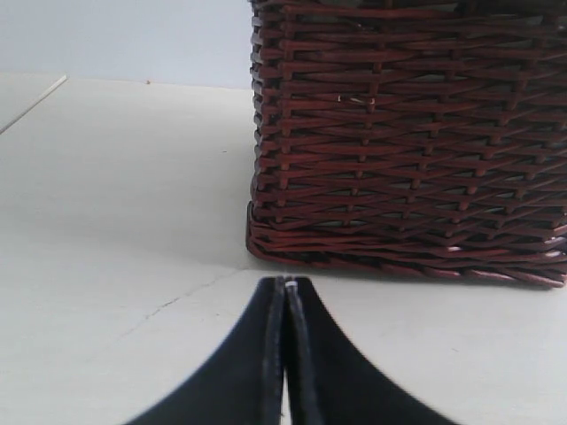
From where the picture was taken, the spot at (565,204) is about 31.2cm away.
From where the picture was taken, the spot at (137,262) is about 36.9cm away.
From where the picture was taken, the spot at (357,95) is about 26.3cm away.
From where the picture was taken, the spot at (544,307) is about 34.4cm away.
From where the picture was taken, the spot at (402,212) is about 31.6cm away.
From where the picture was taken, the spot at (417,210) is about 31.5cm away.
